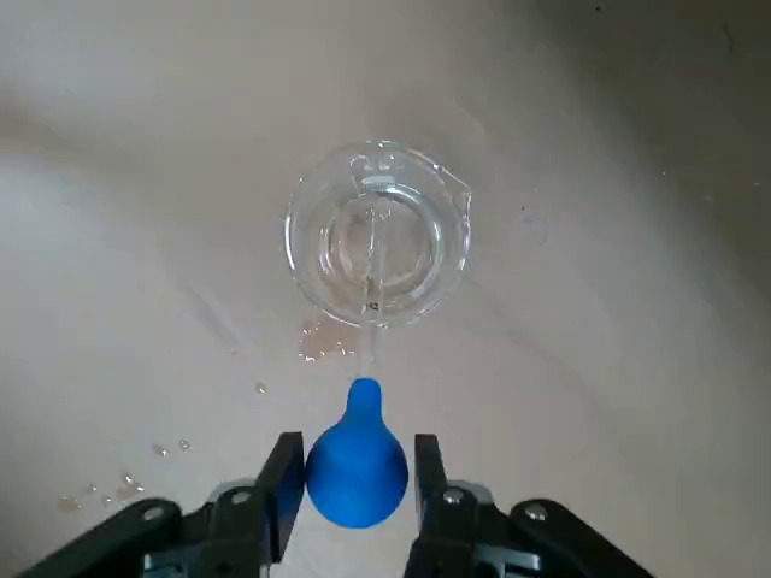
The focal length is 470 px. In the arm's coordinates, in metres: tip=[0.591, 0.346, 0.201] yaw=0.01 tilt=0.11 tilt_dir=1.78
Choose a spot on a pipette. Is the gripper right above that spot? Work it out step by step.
Pipette: at (358, 452)
Where the gripper would land: (361, 454)
Gap right in the image ≈ -0.001 m
Gap up in the image ≈ 0.002 m
Image right, in the arm's axes = (cos(yaw), sin(yaw)) = (cos(0.01), sin(0.01)) = (1.000, 0.010)
Image up, in the arm's axes = (-sin(yaw), cos(yaw)) = (-0.010, 1.000)
Move = gap right · image right + gap up · image up = -0.001 · (1.000, 0.010) + 0.002 · (-0.010, 1.000) = (-0.001, 0.002) m
Target = tip + move = (0.591, 0.346) + (-0.001, 0.002) = (0.590, 0.348) m
Length of the move = √((-0.001)² + 0.002²) = 0.002 m
Lined up (within 0.02 m)? 0.002 < 0.02, so yes
